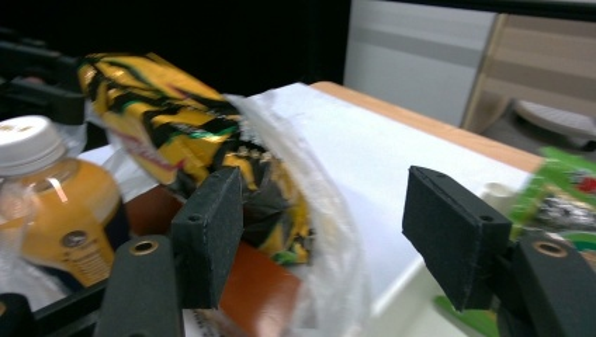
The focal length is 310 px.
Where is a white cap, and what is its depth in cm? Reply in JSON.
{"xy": [31, 145], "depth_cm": 14.3}
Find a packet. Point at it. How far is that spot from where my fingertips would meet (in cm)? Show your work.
Where the fingertips would meet: pixel (321, 186), depth ≈ 11.2 cm
Packet: pixel (180, 129), depth ≈ 16.6 cm
Forward = object depth - fingertip depth = 16.6 - 11.2 = 5.4 cm
Right of the fingertips ≈ -7.2 cm
Down from the fingertips ≈ -2.7 cm
Distance = sqrt(forward^2 + right^2 + down^2) = sqrt(5.4^2 + (-7.2)^2 + (-2.7)^2) = 9.4 cm
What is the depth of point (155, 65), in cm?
20.8
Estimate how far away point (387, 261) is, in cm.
27.5
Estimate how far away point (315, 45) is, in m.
1.503
